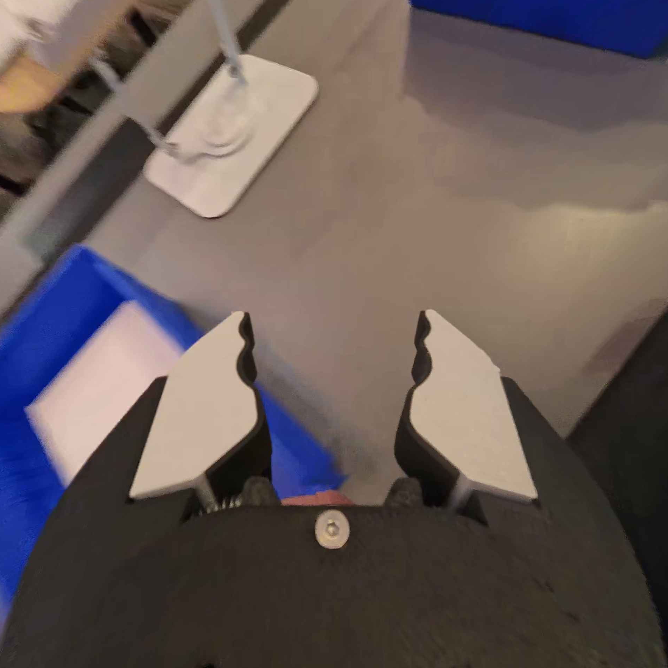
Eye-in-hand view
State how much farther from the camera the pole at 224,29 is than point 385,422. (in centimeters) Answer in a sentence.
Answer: The front-to-back separation from point 385,422 back to the pole at 224,29 is 7.2 centimetres.
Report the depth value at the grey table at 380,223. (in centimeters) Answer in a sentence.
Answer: The range from the camera to the grey table at 380,223 is 29.5 centimetres.
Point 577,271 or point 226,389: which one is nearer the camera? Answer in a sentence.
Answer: The nearer to the camera, of point 577,271 and point 226,389, is point 226,389.
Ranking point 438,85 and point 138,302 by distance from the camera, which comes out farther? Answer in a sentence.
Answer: Of the two, point 438,85 and point 138,302, the farther is point 438,85.
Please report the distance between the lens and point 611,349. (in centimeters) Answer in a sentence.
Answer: The distance from the camera to point 611,349 is 22.1 centimetres.
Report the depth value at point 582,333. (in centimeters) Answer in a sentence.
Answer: The depth at point 582,333 is 22.8 centimetres.
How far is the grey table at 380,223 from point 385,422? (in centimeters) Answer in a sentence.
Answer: The 3D distance between the grey table at 380,223 and point 385,422 comes to 20.0 centimetres.
